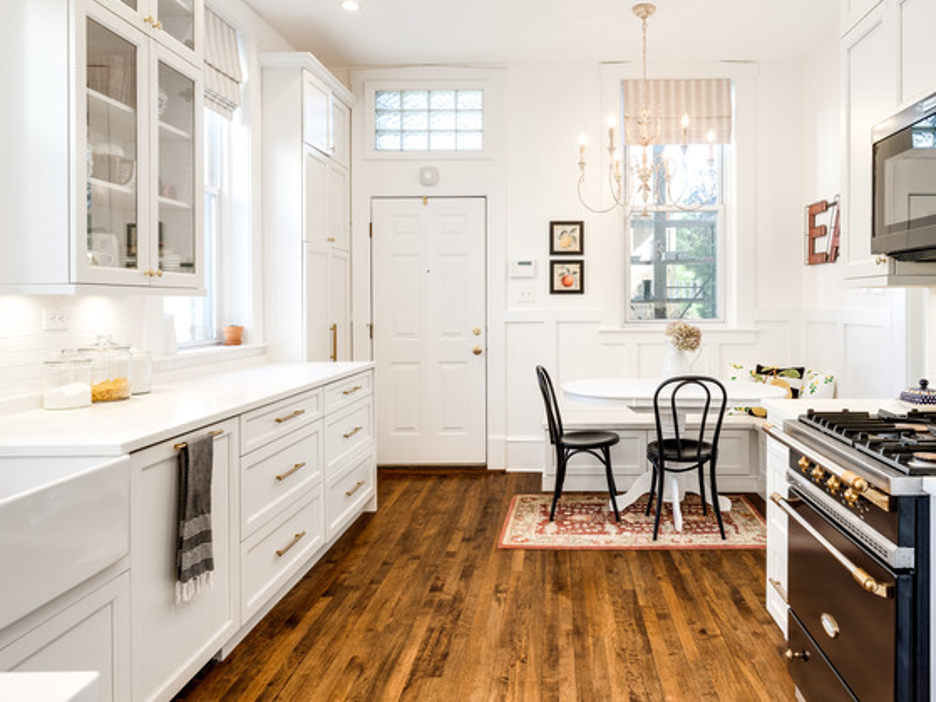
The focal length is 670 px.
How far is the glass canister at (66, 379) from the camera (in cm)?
240.0
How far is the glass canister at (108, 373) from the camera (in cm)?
254.3
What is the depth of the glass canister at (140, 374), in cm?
268.8
